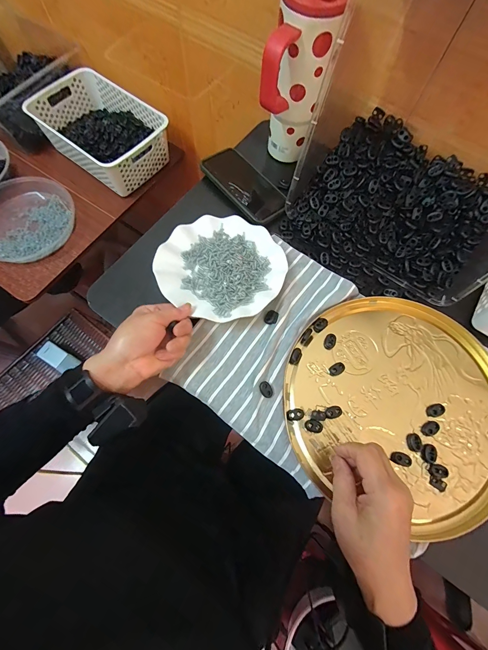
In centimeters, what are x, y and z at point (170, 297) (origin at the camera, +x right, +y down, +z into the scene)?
(-10.2, -3.8, 40.7)

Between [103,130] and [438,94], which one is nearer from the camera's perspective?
[438,94]

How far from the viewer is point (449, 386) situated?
398 millimetres

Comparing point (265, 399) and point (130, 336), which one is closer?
point (130, 336)

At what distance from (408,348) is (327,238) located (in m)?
0.20

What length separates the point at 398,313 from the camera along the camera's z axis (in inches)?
17.11

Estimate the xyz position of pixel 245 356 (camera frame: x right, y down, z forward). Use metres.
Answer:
(0.002, 0.044, 0.410)

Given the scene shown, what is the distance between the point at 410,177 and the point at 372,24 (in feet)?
0.66

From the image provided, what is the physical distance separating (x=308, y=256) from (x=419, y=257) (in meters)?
0.17

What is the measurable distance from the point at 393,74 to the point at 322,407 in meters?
0.48

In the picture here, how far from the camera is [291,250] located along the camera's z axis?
18.28 inches

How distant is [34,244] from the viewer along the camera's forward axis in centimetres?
69.3

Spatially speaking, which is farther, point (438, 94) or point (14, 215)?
point (14, 215)

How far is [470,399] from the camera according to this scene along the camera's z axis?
391mm

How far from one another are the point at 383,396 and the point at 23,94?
1031mm

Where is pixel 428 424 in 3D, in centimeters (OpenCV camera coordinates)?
(23.9, 12.9, 38.0)

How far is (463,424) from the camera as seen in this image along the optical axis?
0.38 meters

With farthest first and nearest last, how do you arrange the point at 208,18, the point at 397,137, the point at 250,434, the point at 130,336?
the point at 208,18, the point at 397,137, the point at 250,434, the point at 130,336

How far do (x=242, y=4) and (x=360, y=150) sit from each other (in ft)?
1.08

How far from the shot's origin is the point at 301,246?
47.4cm

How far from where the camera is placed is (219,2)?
0.49 metres

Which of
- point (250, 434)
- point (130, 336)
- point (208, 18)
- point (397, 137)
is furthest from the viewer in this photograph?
point (208, 18)

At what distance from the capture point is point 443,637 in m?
0.76
